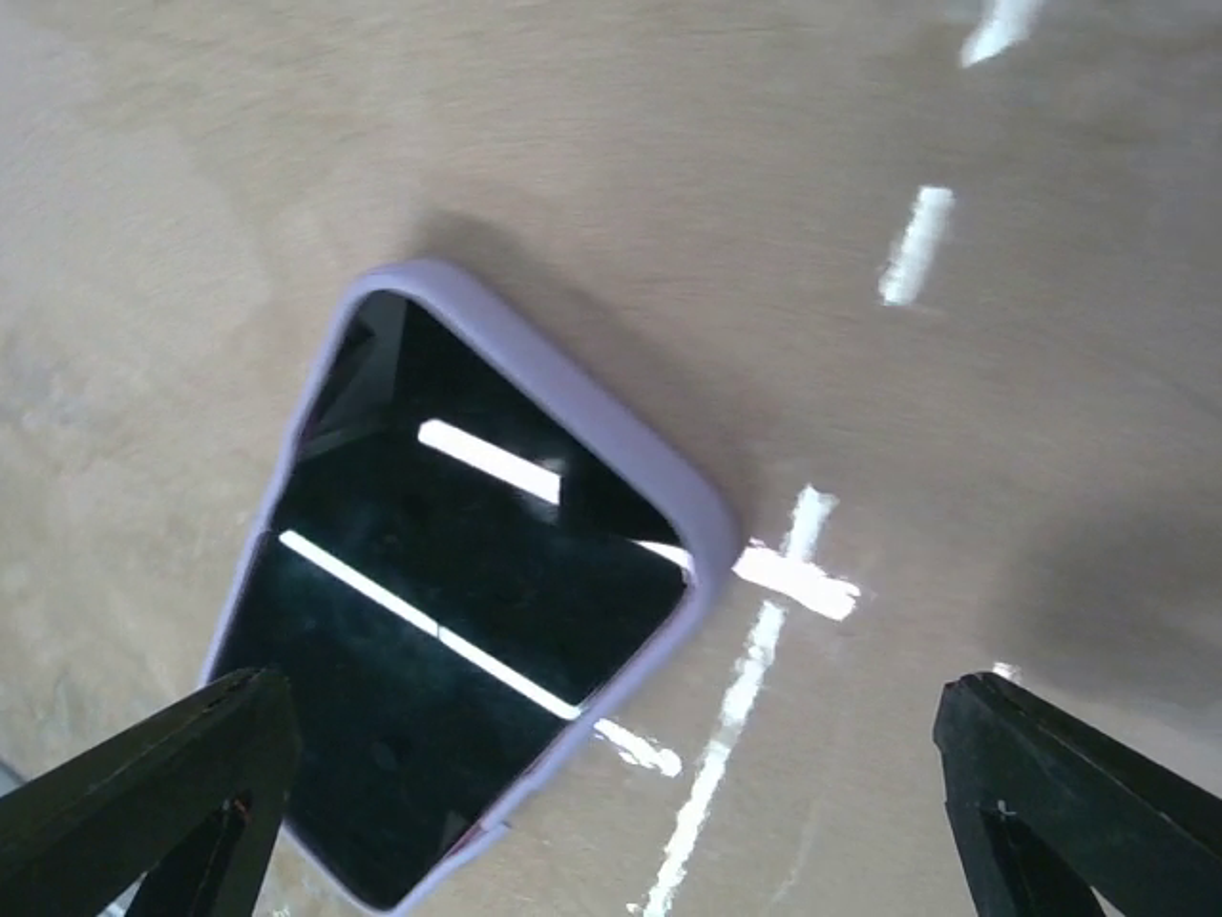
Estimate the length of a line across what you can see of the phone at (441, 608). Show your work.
Actual size ≈ 7.5 cm
Edge pixels: (281, 458), (582, 740)
Size in pixels = √((582 - 281)² + (740 - 458)²) = 412 px
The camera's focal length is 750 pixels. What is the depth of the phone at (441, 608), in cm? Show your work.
Distance = focal length · actual size / size in pixels = 750 · 7.5 / 412 = 13.7 cm
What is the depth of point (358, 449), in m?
0.130
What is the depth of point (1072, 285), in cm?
8.5
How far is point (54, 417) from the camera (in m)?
0.196
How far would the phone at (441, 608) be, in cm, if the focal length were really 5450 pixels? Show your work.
Distance = focal length · actual size / size in pixels = 5450 · 7.5 / 412 = 99.2 cm
